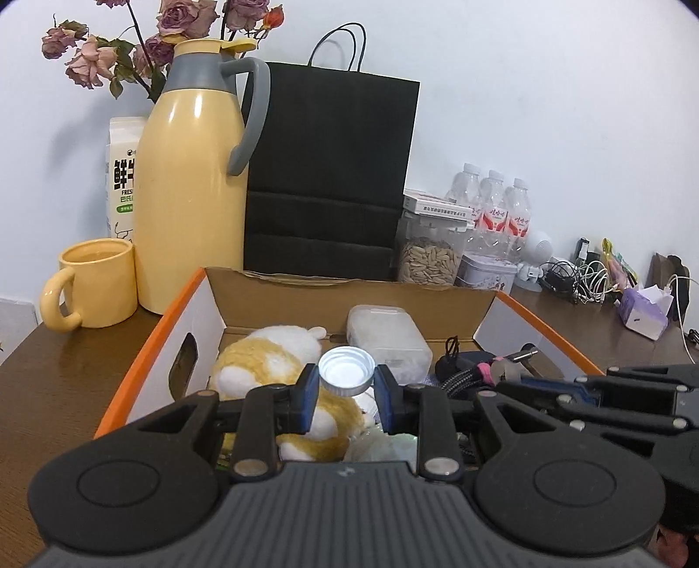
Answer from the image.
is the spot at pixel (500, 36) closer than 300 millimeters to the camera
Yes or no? no
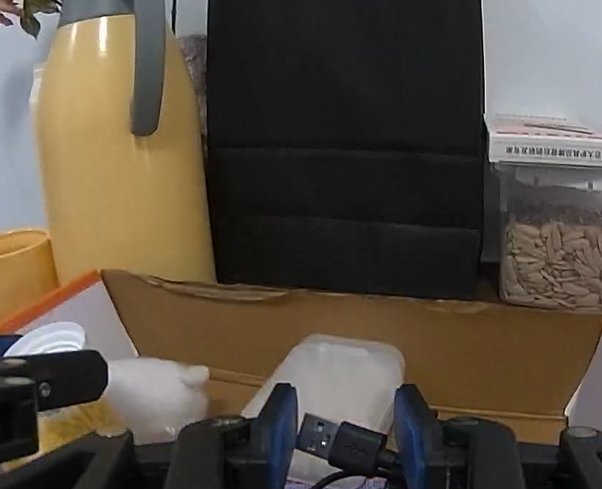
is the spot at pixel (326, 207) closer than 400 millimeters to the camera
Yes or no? no
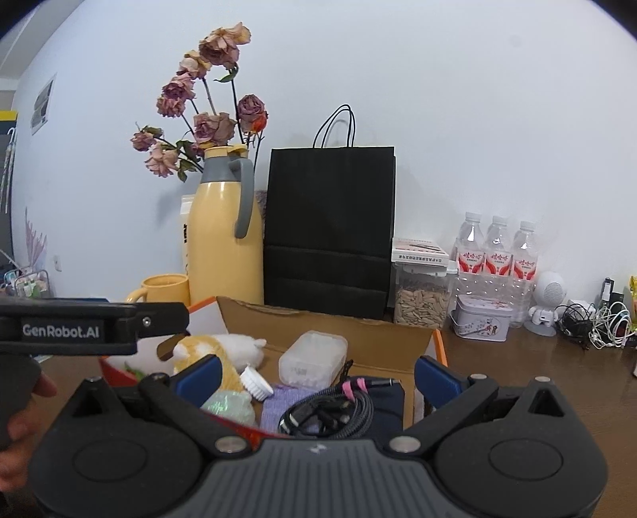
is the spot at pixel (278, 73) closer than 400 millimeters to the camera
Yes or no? no
